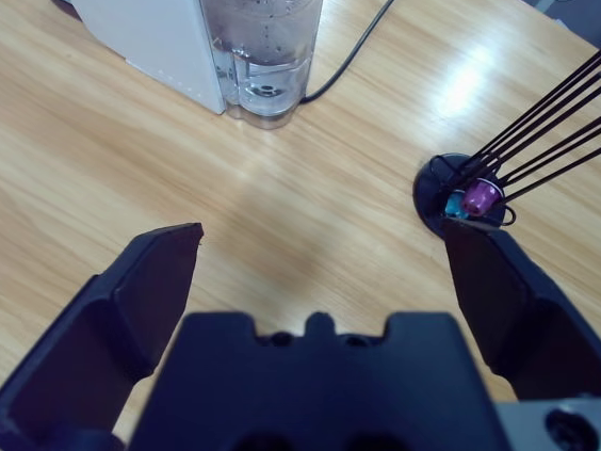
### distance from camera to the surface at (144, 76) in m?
0.374 m.

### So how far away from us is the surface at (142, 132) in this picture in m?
0.354 m.

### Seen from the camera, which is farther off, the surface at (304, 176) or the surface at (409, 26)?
The surface at (409, 26).

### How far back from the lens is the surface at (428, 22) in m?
0.433 m.

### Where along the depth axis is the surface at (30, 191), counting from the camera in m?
0.327 m.

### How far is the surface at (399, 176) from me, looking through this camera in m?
0.366 m.

